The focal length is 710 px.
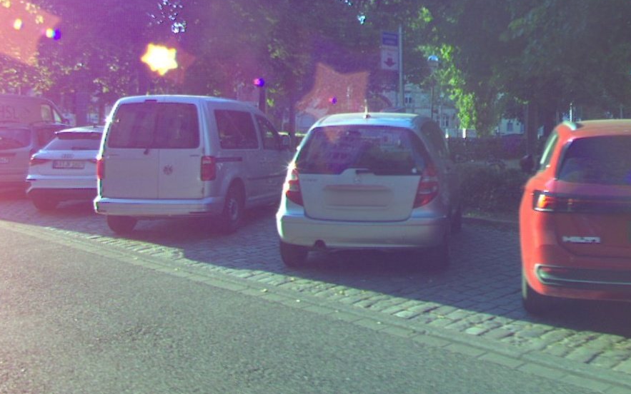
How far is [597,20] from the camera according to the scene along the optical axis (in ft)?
26.6

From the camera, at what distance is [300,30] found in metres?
22.3

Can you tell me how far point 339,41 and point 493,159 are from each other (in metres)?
10.7

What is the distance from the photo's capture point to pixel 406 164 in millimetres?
6939

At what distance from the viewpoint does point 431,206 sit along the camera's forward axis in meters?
6.77

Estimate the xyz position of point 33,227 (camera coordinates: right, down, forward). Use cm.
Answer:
(-416, 40, 1141)

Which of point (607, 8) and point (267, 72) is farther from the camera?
point (267, 72)

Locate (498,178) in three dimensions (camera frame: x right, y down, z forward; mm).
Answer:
(2762, -250, 10519)

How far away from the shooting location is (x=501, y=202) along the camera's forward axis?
1040 cm

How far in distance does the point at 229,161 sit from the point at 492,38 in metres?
10.4

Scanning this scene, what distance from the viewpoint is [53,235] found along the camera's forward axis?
10.8 metres

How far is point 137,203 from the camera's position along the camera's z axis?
30.6 ft

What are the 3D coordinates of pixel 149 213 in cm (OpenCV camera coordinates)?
(-201, 17, 921)

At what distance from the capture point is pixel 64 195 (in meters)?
12.0

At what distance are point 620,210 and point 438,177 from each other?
2.64 m

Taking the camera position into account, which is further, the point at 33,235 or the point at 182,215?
the point at 33,235

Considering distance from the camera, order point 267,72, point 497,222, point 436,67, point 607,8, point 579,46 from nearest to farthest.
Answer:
1. point 579,46
2. point 607,8
3. point 497,222
4. point 267,72
5. point 436,67

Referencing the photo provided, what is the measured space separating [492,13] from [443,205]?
10.5 m

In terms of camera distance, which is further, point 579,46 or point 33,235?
point 33,235

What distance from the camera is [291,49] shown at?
21.6m

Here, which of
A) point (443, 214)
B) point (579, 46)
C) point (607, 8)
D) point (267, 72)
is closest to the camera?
point (443, 214)

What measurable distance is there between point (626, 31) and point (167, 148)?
646cm

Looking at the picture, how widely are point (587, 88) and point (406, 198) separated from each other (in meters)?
11.0
